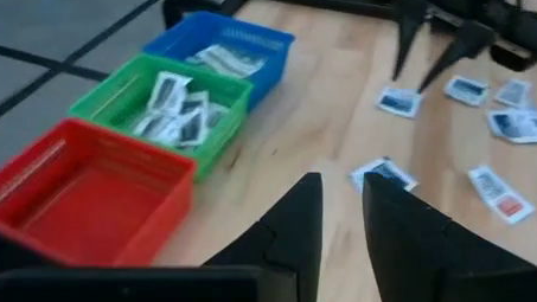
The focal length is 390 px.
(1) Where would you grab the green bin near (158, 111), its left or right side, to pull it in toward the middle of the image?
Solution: right
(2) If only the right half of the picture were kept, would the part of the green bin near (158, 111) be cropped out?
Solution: yes
